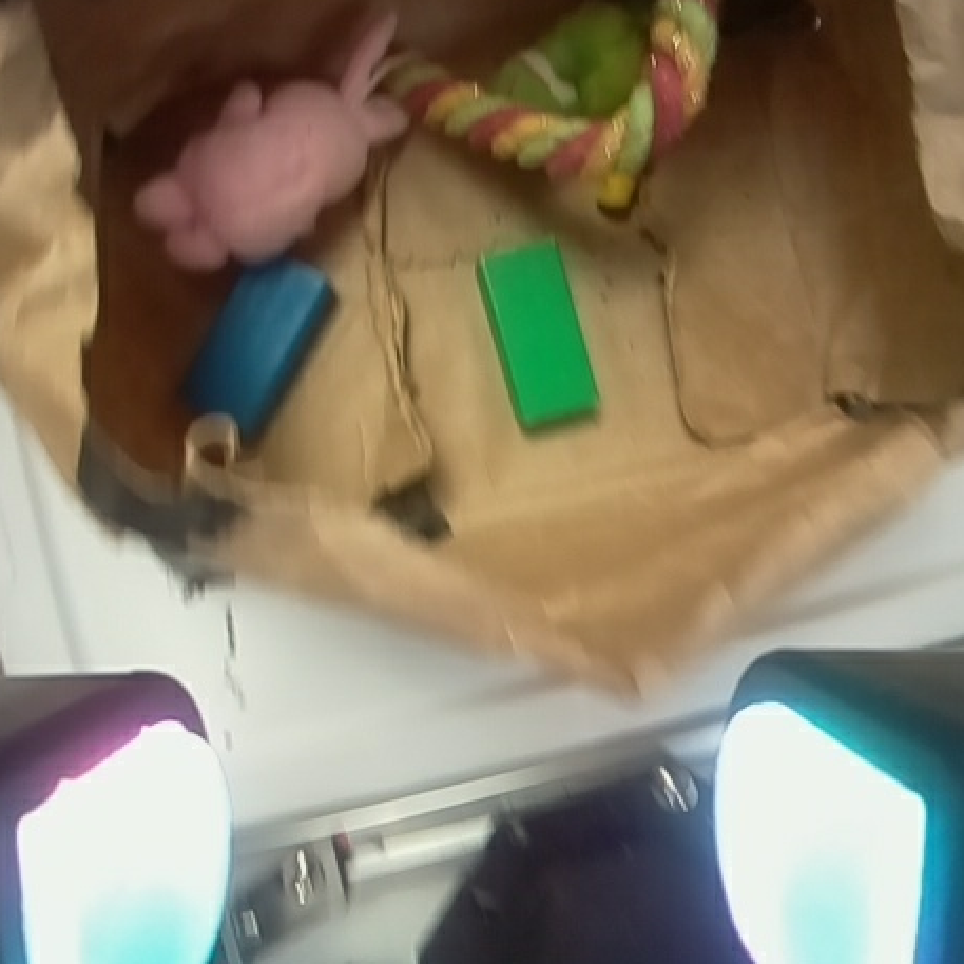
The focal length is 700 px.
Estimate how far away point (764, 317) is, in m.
0.282
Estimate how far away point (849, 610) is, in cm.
25.9
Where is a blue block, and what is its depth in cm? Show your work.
Position in the image: (264, 330)
Opposite edges: (221, 411), (300, 264)
Size in pixels = sqrt((300 - 221)^2 + (411 - 264)^2) = 167 px
Actual size: about 6.4 cm
Depth = focal length * actual size / size in pixels = 700 * 6.4 / 167 = 26.8 cm
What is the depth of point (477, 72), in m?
0.278
